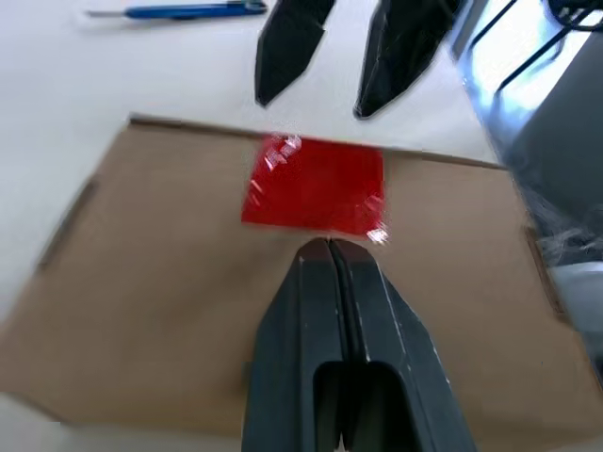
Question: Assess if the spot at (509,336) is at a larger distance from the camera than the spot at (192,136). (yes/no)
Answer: No.

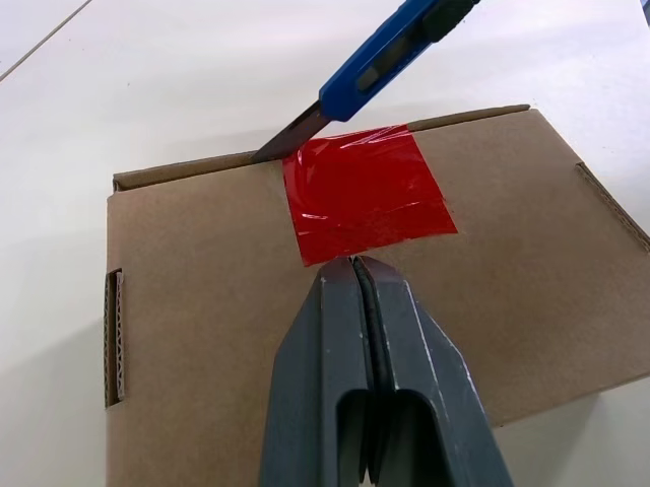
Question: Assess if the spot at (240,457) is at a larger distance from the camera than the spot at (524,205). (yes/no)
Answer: No.

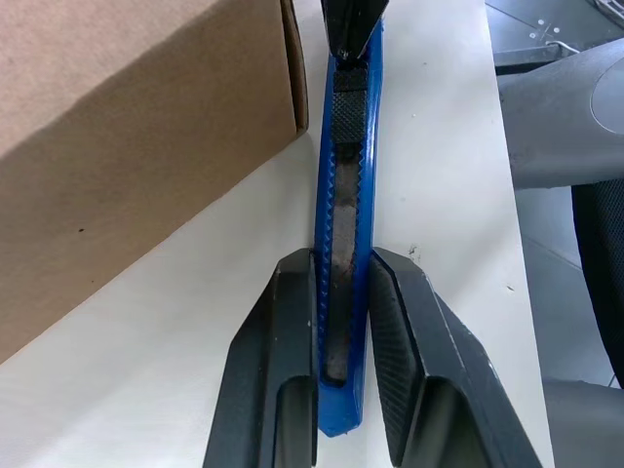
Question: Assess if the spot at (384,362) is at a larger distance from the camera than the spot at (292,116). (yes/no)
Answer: No.

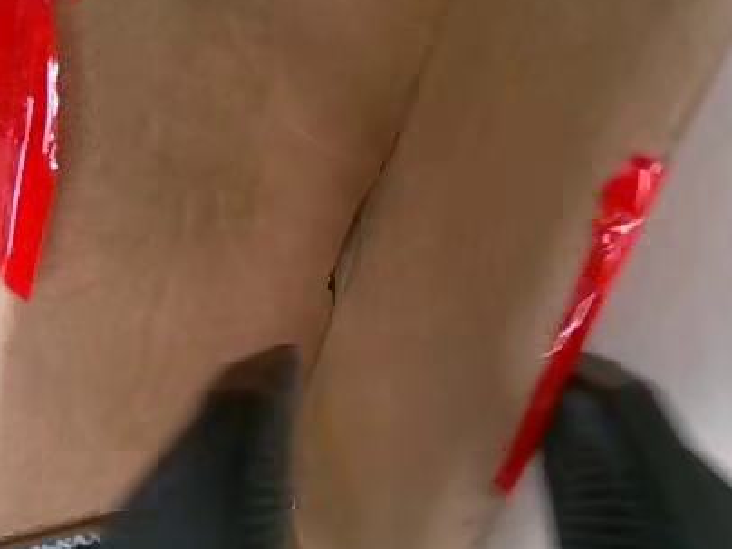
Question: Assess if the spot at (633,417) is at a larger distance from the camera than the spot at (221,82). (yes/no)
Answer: No.

